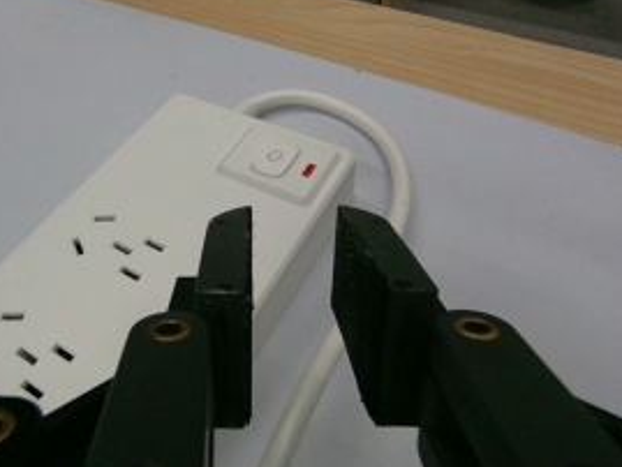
> Estimate the distance between the camera and the spot at pixel <438, 213>. Report lengths in metres.
0.205
> Which one is more distant from the lens: the spot at pixel <10, 17> or the white power strip @ <112, 276>?
spot at pixel <10, 17>
> Distance of the spot at pixel <19, 142> from the lens in metres?
0.231
> how far is the white power strip @ <112, 276> from the spot at pixel <440, 243> in real life
Report lengths in metres.
0.120
> Estimate, in the real 3D scene, the distance from the spot at pixel <438, 213> to the spot at pixel <19, 142>. Report lengths in metres.
0.198
